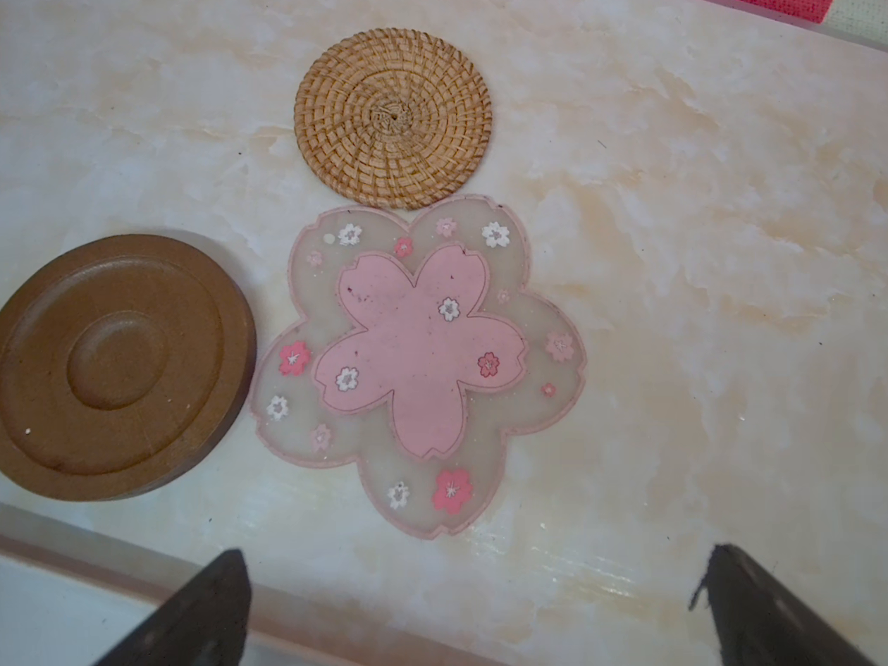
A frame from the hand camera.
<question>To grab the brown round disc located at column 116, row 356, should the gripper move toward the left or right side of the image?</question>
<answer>left</answer>
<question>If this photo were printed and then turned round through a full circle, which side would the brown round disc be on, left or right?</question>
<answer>left</answer>
